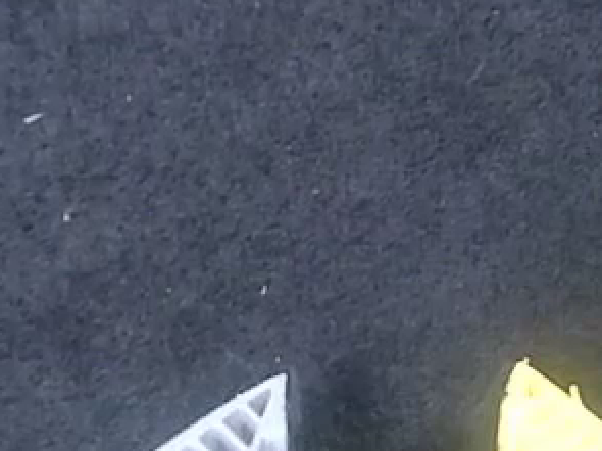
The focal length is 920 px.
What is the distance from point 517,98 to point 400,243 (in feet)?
0.097

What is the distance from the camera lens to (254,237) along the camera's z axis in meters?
0.143

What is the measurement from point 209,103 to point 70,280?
0.033 metres

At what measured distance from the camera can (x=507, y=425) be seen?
0.391 ft

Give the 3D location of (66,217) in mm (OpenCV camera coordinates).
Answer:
(-34, -1, 142)

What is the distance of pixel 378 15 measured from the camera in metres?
0.144

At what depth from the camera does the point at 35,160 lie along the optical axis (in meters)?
0.141

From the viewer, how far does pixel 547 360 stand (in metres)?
0.145

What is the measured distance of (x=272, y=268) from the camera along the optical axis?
5.63 inches

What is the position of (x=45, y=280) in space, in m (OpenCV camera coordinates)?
(-0.037, 0.008, 0.141)

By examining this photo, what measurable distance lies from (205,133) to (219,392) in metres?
0.039

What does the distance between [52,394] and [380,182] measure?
0.059 metres

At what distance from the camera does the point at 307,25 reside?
5.64 inches

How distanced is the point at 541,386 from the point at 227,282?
50 millimetres

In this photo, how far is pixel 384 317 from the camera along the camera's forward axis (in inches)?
5.67

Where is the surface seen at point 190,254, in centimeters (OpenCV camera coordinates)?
(-1.6, 0.4, 14.2)

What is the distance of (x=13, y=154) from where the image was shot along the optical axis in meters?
0.141
